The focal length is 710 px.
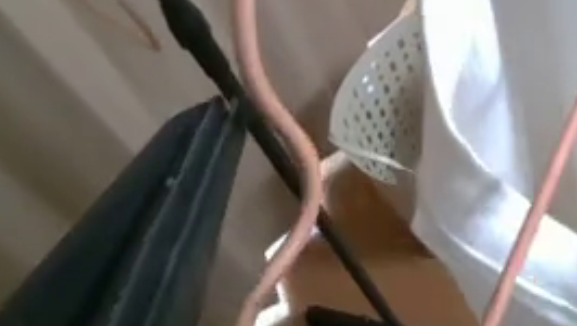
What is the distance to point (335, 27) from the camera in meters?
1.418

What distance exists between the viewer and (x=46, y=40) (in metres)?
0.861

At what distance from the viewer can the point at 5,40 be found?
81.9 centimetres

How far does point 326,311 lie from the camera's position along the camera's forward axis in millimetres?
1335

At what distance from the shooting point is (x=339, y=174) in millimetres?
1550

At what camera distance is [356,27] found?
4.917ft

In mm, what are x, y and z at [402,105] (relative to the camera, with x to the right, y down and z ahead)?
(229, -114, 1380)

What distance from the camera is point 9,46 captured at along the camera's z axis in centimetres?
82.5

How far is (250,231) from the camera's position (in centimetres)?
130.2

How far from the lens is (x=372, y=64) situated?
1.317 meters
